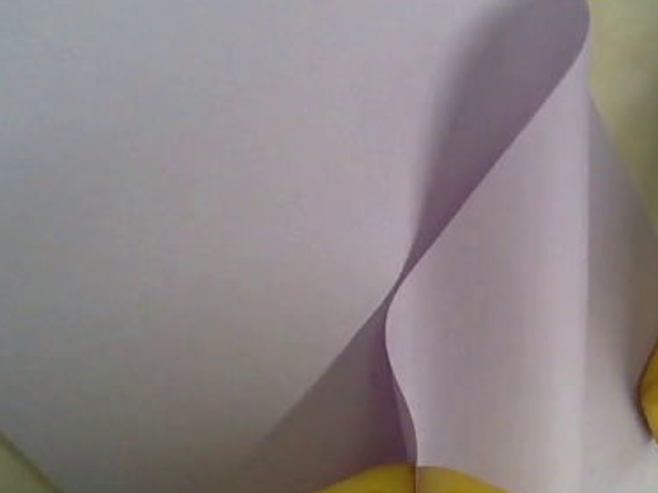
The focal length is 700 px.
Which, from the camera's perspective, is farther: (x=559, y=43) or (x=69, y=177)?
(x=559, y=43)

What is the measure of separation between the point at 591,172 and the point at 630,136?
0.044 ft

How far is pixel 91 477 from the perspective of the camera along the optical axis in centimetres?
7.8

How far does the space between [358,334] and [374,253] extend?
0.44 inches

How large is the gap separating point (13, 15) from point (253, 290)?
0.039 meters

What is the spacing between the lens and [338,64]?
0.093 m

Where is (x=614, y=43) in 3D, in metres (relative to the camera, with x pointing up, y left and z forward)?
(0.037, -0.052, 0.121)

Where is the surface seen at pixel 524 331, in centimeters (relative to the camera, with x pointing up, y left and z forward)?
(-1.4, -3.1, 10.9)

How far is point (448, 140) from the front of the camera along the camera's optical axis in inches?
4.01

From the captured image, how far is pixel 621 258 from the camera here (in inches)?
4.80

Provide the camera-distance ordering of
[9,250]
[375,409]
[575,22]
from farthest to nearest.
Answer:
[575,22]
[375,409]
[9,250]

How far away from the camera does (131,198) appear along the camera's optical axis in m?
0.080

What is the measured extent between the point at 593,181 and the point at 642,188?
1.4 cm

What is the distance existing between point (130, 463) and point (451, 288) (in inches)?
1.93

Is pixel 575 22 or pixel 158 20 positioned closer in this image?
pixel 158 20

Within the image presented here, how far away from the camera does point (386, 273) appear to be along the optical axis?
0.097m

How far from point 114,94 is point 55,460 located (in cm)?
3.9

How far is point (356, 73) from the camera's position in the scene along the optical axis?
9.4 centimetres

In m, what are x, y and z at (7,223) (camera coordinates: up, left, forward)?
(0.002, 0.032, 0.074)

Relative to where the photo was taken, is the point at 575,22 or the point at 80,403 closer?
the point at 80,403

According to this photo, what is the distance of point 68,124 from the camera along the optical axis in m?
0.077

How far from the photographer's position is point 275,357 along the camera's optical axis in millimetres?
88

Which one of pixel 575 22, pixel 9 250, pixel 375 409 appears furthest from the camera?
pixel 575 22
